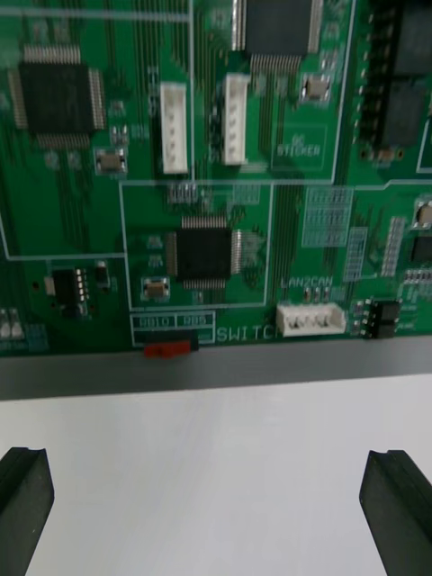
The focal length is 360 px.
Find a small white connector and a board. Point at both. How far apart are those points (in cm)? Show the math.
Small white connector: at (173, 101), depth: about 5.3 cm
Board: at (121, 186), depth: about 5.8 cm
Difference in the image plane: about 1.4 cm
Depth difference = 5.8 - 5.3 = 0.5 cm
Total distance = sqrt(difference in the image plane^2 + depth difference^2) = sqrt(1.4^2 + 0.5^2) = 1.5 cm
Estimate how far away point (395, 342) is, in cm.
7.7
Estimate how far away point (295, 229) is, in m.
0.064
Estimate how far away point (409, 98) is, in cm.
5.4
